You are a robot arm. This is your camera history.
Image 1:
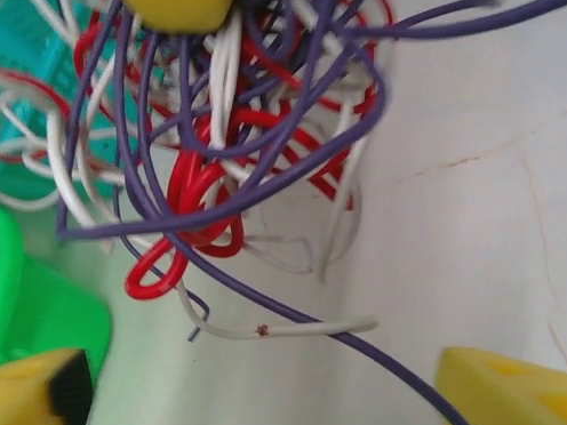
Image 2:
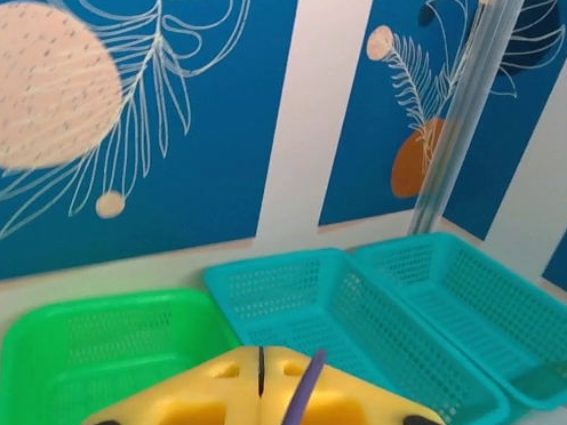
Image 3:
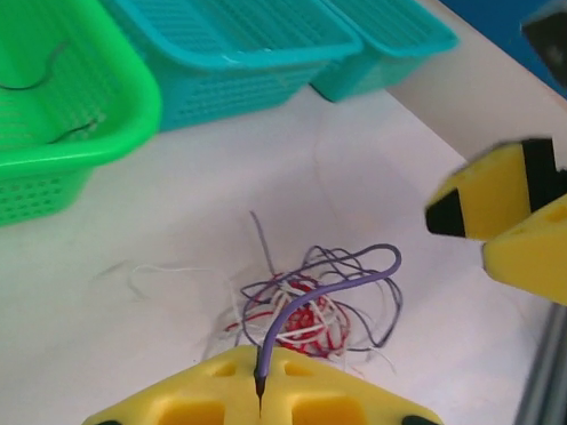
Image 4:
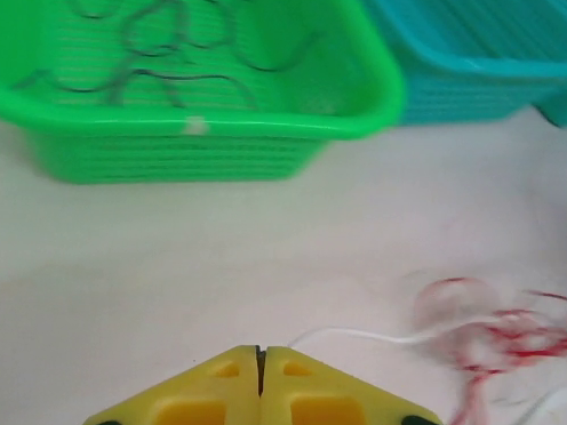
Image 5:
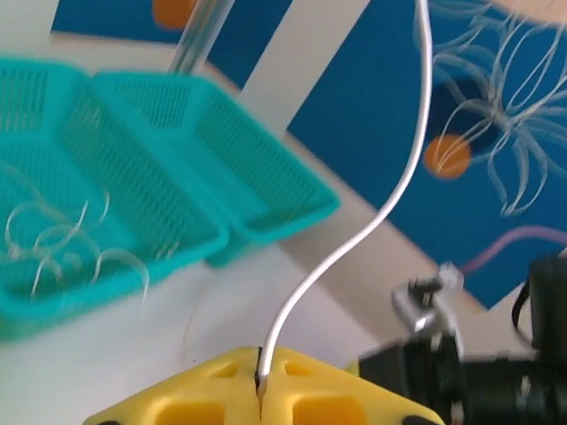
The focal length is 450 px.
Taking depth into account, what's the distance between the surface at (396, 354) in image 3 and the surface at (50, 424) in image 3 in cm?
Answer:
24.9cm.
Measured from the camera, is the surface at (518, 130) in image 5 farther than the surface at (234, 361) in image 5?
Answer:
Yes.
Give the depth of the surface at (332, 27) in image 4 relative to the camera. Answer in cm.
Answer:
34.2cm.
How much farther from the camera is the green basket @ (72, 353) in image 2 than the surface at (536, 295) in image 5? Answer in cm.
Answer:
24.1cm.
